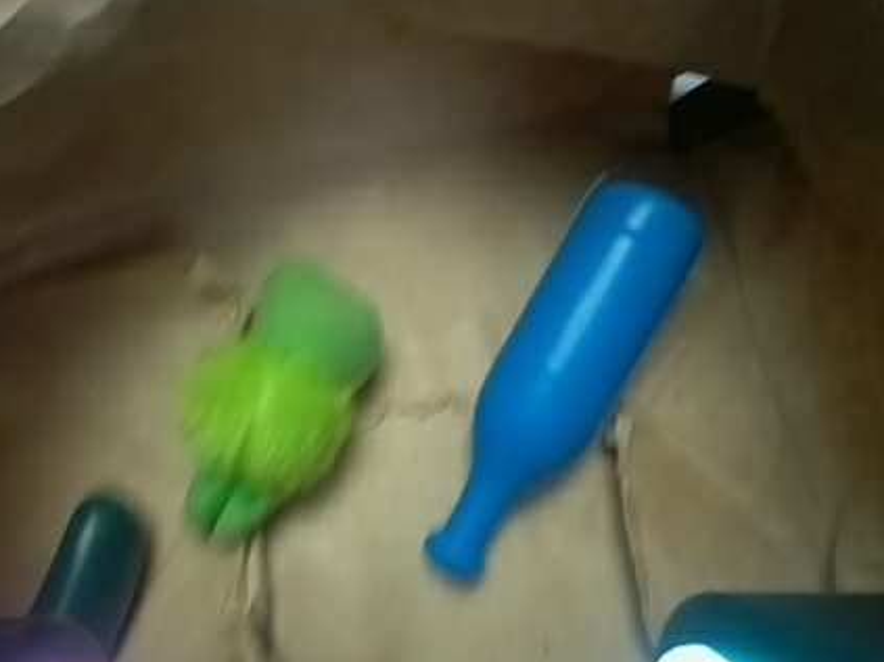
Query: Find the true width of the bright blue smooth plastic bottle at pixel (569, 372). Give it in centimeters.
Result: Around 3.3 cm, I'd say.
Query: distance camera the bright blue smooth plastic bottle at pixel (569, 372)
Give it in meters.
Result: I'd estimate 0.175 m.
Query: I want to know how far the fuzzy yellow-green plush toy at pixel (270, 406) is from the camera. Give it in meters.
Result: 0.172 m or so.
